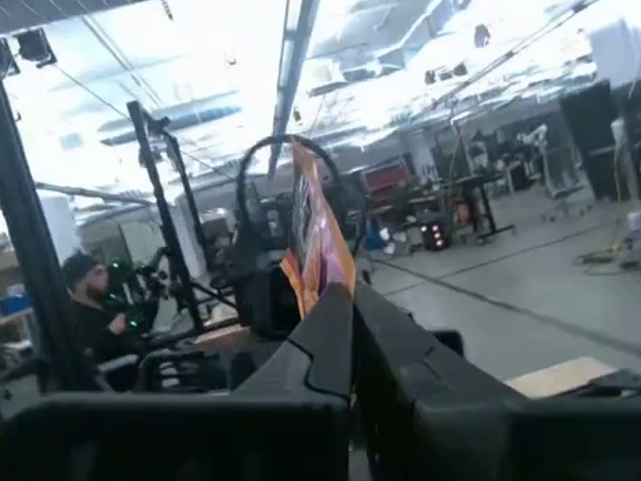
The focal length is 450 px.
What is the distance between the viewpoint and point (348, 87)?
551.8 cm

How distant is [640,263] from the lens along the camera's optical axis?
4030 millimetres

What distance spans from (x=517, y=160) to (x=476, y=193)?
0.64 metres

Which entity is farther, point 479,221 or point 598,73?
point 479,221

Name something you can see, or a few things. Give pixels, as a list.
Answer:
- orange sachet [314, 229]

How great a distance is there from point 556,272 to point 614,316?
1293 mm

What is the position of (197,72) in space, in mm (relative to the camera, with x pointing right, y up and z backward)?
(-1330, 1819, -4763)

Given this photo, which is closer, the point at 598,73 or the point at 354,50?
the point at 598,73

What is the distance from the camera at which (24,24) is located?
9.852 feet

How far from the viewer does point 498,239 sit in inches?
234.45

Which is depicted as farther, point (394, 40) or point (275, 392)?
point (394, 40)

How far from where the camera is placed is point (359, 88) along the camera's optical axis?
553.4 cm

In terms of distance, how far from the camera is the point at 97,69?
4.18 m

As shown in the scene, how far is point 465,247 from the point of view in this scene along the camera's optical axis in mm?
6022

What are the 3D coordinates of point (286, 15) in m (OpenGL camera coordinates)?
(-0.332, 2.142, -4.233)

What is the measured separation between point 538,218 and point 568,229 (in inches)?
15.49

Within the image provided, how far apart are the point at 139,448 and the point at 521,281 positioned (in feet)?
16.26

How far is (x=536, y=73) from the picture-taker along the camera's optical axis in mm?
5483
